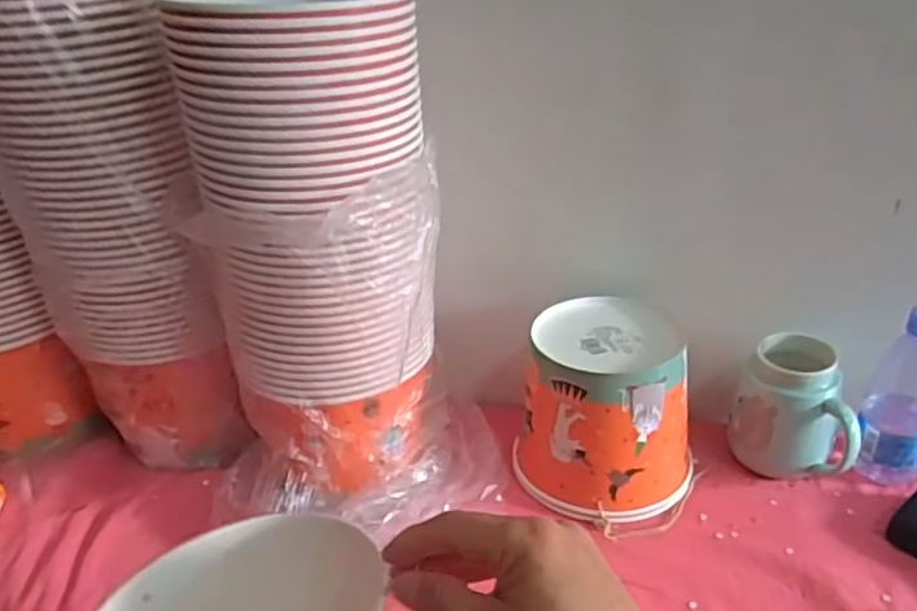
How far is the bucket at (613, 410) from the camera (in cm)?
66.1
